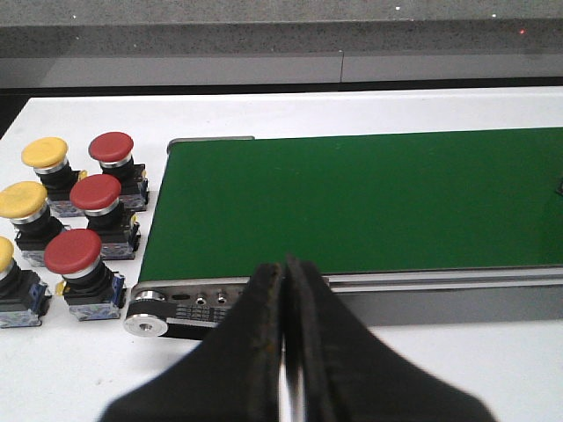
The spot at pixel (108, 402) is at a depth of 11.8 inches.
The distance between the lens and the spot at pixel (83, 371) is 12.5 inches.
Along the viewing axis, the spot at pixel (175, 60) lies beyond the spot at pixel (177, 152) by 6.5 inches.
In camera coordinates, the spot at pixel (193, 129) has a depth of 20.7 inches.
